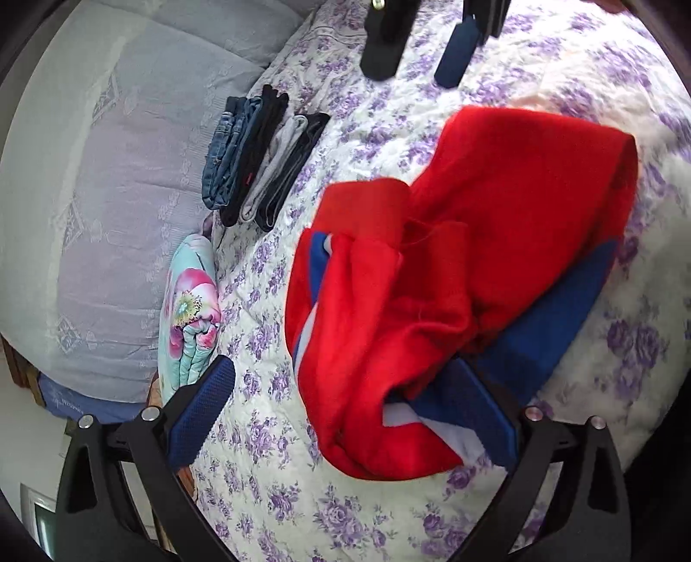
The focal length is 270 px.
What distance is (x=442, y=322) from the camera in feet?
0.373

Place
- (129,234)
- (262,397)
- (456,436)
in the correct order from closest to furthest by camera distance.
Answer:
1. (456,436)
2. (262,397)
3. (129,234)

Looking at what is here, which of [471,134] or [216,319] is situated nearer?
[471,134]

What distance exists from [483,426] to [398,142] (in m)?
0.288

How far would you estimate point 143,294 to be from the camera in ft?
2.553

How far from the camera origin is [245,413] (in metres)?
0.341

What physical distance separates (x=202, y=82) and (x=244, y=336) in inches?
28.55

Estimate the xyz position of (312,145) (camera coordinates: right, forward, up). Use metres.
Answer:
(-0.058, 0.457, 0.267)

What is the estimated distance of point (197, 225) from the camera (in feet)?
2.617

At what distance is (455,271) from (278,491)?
0.302m

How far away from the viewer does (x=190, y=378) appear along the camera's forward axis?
57.3cm

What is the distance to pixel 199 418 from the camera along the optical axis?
7.5 cm

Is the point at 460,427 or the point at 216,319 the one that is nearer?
the point at 460,427

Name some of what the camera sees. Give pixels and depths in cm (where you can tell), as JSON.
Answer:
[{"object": "grey bedspread", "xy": [107, 194]}, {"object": "turquoise flowered cushion", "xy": [189, 311], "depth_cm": 50.5}]

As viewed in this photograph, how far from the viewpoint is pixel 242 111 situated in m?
0.399

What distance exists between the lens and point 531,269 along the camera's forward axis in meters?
0.111

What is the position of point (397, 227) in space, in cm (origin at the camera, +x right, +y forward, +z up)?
(2.6, 12.3, 2.7)

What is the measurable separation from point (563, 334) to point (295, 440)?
27.3 cm
